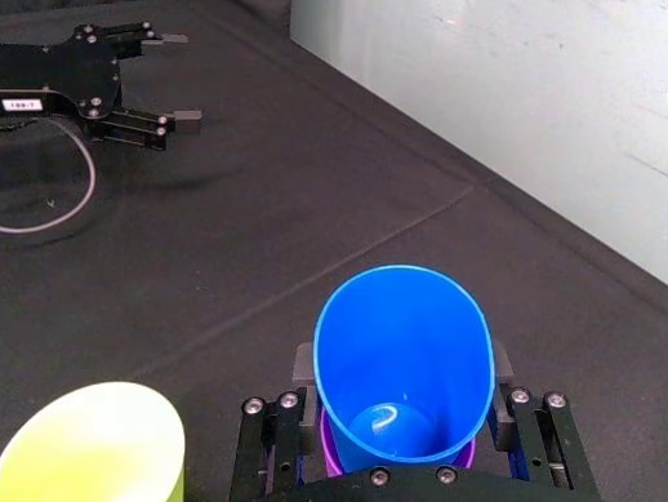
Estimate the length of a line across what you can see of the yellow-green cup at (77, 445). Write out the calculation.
True size: about 6.2 cm
Endpoints: (8, 445), (185, 445)
Size in pixels = 185 - 8 = 177 px
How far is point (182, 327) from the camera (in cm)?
32.7
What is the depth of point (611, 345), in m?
0.36
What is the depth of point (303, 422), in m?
0.15
